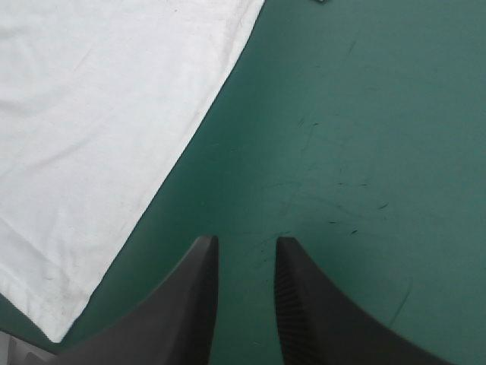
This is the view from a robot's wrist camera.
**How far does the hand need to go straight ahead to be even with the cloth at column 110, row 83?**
304 millimeters

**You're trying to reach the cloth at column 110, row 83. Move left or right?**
left

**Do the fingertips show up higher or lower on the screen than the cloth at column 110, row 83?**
lower

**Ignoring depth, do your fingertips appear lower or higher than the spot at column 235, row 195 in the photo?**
lower

